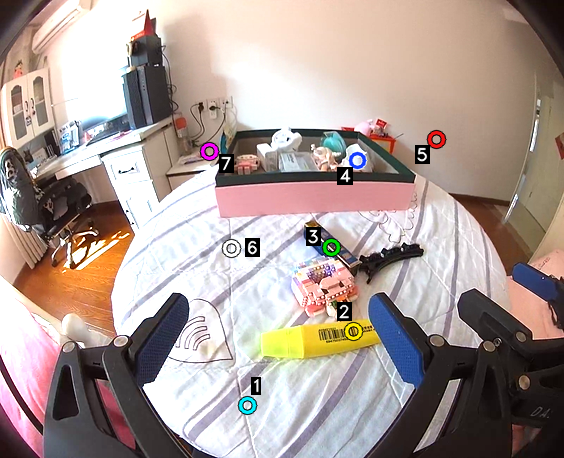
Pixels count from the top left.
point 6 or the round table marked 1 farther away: point 6
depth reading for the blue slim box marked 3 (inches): 8.3
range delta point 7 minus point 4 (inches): 37.5
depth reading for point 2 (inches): 5.7
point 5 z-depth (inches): 51.8
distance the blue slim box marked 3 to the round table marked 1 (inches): 6.4
